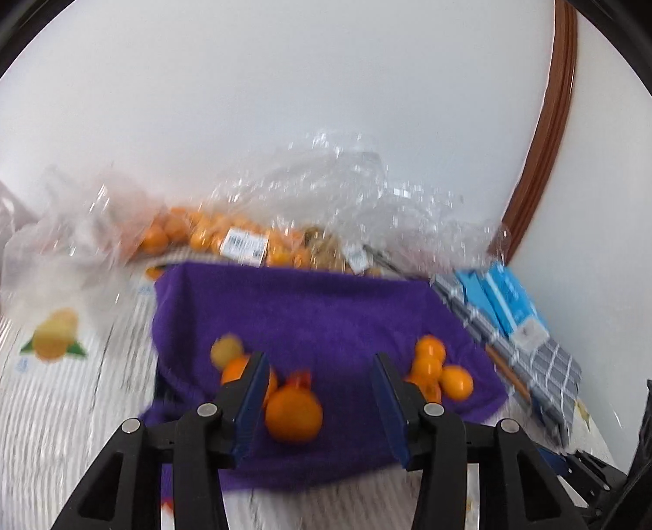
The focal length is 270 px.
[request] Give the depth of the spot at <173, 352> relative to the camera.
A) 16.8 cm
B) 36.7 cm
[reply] A
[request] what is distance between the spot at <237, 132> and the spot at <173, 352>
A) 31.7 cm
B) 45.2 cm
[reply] A
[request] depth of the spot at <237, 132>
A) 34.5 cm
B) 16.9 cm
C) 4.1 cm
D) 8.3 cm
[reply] A
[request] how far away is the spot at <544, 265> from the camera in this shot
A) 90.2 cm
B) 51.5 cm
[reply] B
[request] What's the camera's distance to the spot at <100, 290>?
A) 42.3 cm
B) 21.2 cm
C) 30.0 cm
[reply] B
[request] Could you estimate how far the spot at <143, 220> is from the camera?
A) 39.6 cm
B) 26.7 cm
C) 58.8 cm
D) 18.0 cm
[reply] B
